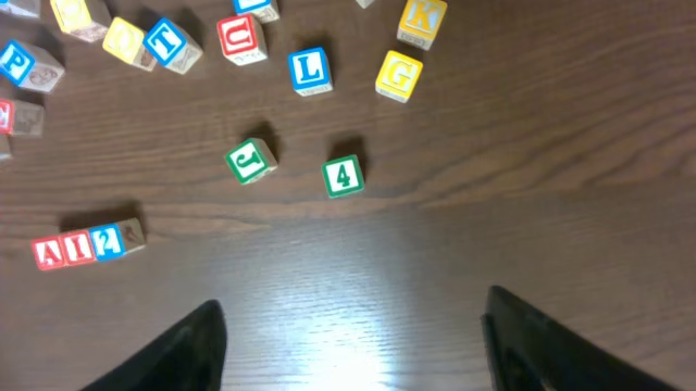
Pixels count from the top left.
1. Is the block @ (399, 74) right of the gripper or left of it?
I'd say right.
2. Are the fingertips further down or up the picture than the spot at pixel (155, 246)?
In the picture, the fingertips appear further down.
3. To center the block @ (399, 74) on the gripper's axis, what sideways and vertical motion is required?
Move 1.7 inches to the right and 1.6 inches up.
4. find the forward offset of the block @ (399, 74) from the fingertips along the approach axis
8.9 inches or so.
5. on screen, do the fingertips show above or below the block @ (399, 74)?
In the image, the fingertips are below the block @ (399, 74).
